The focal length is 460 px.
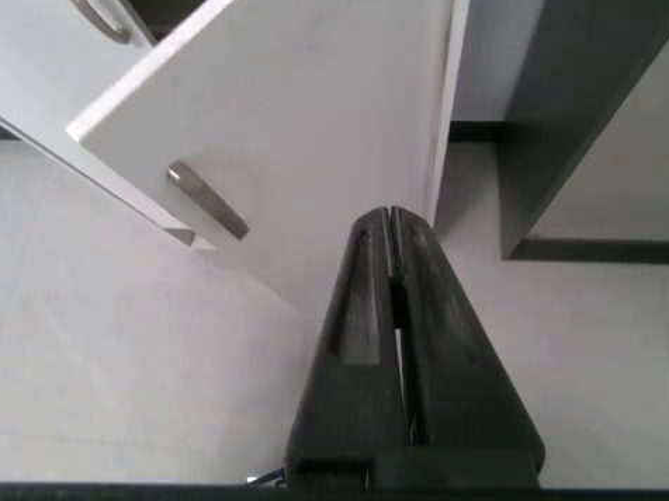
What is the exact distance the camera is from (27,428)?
44.20 inches

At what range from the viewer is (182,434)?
3.424 feet

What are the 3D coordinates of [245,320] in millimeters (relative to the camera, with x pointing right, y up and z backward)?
(-204, -161, -1065)

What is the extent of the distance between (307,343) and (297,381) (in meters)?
0.084

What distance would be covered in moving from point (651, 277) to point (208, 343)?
3.192ft

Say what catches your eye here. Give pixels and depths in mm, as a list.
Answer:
- floor tiles [79, 375]: 1122 mm

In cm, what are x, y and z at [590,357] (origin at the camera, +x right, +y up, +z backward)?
(52.0, -21.7, -90.9)

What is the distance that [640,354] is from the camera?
2.932ft

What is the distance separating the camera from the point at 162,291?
1.119m

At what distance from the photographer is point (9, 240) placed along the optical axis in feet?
4.062

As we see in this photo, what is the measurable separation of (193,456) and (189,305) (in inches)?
13.22

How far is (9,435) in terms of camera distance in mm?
1128

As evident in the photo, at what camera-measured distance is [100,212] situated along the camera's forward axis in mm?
1197

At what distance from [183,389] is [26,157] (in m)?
0.773

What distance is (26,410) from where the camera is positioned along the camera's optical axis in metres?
1.132
